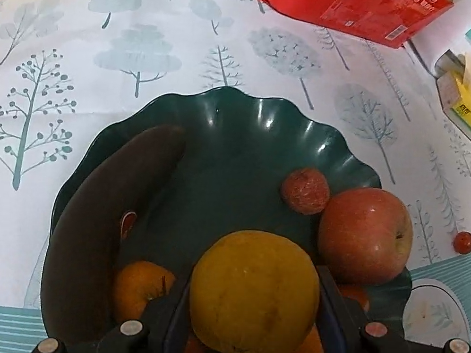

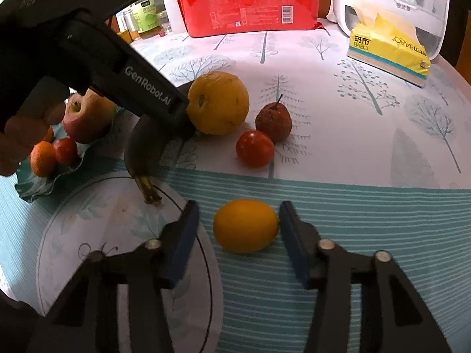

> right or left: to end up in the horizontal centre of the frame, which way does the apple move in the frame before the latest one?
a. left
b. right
a.
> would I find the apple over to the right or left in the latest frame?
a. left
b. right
a.
